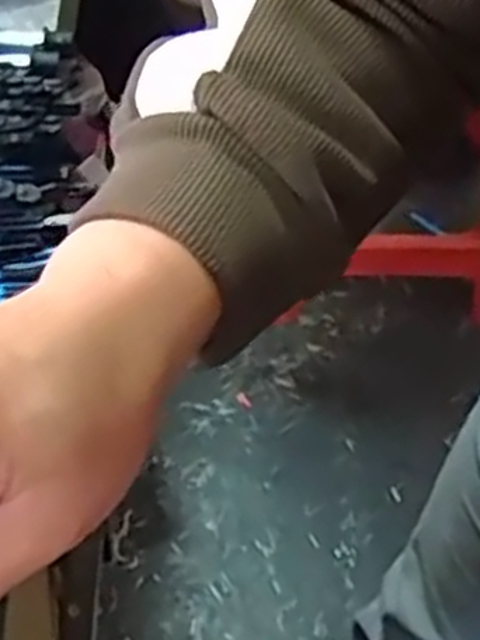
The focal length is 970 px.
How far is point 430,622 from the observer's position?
72.1 cm

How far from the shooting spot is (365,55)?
30.9 centimetres

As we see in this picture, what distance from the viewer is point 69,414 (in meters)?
0.220

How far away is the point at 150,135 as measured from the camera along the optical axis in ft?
0.954

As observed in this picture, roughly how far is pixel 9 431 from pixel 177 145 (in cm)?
11.0

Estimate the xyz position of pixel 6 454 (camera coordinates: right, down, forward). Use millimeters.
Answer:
(-51, 29, 213)

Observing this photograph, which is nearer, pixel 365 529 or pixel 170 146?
pixel 170 146

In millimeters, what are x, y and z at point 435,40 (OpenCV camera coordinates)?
(65, -93, 318)

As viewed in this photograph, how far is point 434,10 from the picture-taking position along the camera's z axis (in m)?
0.307

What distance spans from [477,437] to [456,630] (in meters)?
0.130

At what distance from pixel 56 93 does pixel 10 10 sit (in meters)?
0.152

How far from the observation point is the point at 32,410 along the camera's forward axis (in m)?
0.214

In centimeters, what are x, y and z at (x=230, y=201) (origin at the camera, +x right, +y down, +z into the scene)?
(-0.3, -3.4, 28.0)

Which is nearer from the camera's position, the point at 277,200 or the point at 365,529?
the point at 277,200

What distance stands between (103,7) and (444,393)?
2.293ft

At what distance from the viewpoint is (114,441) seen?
0.231 metres

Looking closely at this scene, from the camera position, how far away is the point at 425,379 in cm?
138.2

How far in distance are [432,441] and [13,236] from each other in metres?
1.005

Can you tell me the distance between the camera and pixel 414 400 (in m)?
1.371

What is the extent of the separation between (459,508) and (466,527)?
0.042ft
